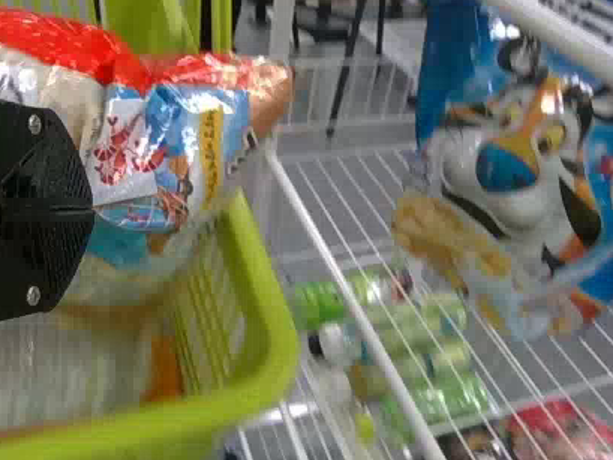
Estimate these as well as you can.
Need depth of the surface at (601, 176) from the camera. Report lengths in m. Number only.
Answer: 0.40
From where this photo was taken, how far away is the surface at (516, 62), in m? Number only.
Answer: 0.45
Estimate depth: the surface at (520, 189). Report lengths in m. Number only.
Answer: 0.44
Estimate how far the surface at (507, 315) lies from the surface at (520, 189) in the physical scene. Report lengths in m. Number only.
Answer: 0.10
